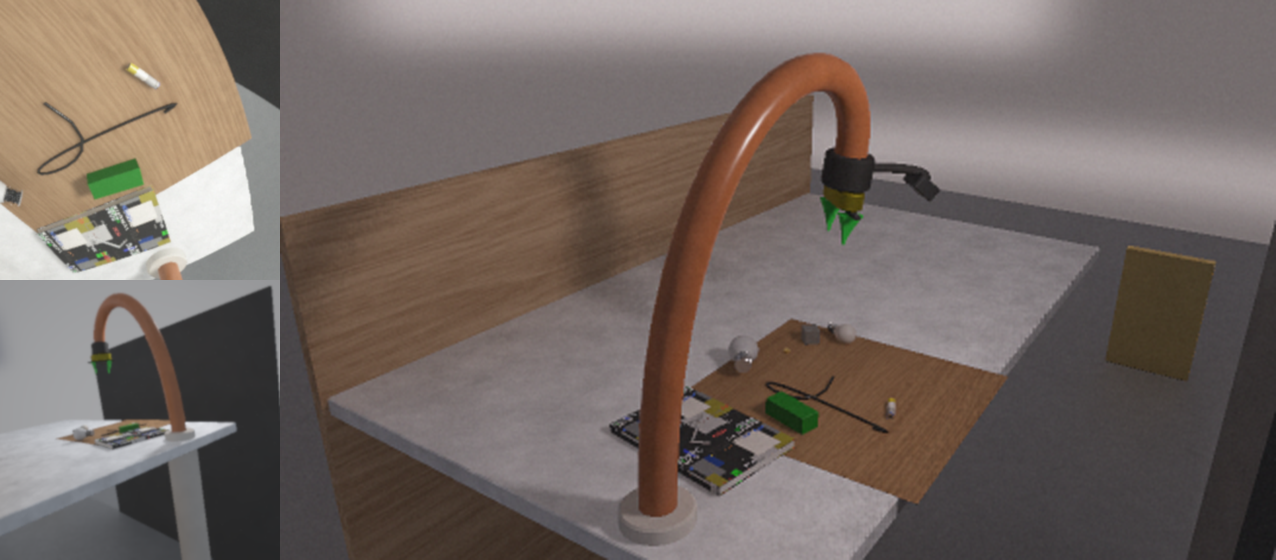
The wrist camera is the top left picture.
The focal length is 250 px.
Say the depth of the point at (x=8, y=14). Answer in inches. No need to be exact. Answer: 9
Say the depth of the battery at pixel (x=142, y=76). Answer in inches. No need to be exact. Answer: 12
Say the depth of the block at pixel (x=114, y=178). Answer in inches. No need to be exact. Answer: 13
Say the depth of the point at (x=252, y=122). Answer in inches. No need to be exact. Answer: 61
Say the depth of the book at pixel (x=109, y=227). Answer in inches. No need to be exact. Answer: 16
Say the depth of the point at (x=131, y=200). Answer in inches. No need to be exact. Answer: 15
